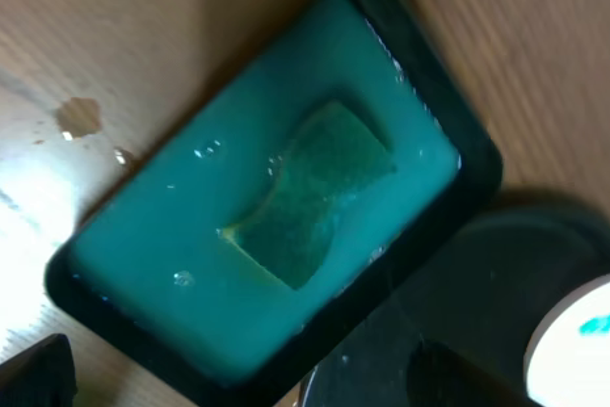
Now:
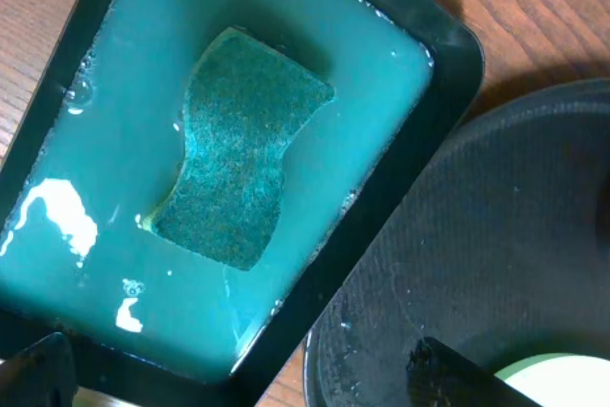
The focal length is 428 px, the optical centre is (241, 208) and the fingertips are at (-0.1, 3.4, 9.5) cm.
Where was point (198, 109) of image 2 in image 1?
[299, 156]
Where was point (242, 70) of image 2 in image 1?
[340, 134]
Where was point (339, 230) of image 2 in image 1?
[363, 276]
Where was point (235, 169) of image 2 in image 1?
[314, 207]
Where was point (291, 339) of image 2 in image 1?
[312, 357]
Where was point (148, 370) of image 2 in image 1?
[177, 360]
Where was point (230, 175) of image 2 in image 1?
[309, 211]
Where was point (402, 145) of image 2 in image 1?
[427, 220]
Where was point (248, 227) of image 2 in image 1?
[308, 256]
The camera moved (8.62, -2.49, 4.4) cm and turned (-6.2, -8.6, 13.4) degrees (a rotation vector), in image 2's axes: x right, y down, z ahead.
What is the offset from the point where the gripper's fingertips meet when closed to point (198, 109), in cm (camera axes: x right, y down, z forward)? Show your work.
Match in image 1: (299, 156)
Lens distortion: small
Corrected for the turn = (299, 156) rotated by (6.2, 8.6, -13.4) degrees = (348, 86)
Disparity in x = 348 - 198 = 150 px
Pixels from centre = 348 - 241 = 107 px
Depth = (focal length * move right - pixels from centre * move ahead) / disparity = (428 * 8.62 - 107 * 4.4) / 150 = (3689.36 - 470.8) / 150 = 3218.56 / 150 = 21.5 cm
Right of the camera = (x - centre x) * depth / focal length = (198 - 241) * 21.5 / 428 = -2.2 cm
Down from the camera = (y - centre y) * depth / focal length = (109 - 208) * 21.5 / 428 = -5.0 cm
From the fingertips = (right, down, depth) - fingertips = (-2.2, -5.0, 21.5) - (-0.1, 3.4, 9.5) = (-2.1, -8.4, 12.0) cm
Between the fingers? no
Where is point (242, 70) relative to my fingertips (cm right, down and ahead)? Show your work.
Match in image 1: (340, 134)
Lens distortion: small
Corrected for the turn = (340, 134) rotated by (6.2, 8.6, -13.4) degrees = (387, 50)
Disparity in x = 387 - 242 = 145 px
Pixels from centre = 387 - 241 = 146 px
Depth = (focal length * move right - pixels from centre * move ahead) / disparity = (428 * 8.62 - 146 * 4.4) / 145 = (3689.36 - 642.4) / 145 = 3046.96 / 145 = 21.0 cm
Right of the camera = (x - centre x) * depth / focal length = (242 - 241) * 21.0 / 428 = 0.0 cm
Down from the camera = (y - centre y) * depth / focal length = (70 - 208) * 21.0 / 428 = -6.8 cm
From the fingertips = (right, down, depth) - fingertips = (0.0, -6.8, 21.0) - (-0.1, 3.4, 9.5) = (0.1, -10.2, 11.5) cm
Between the fingers? no
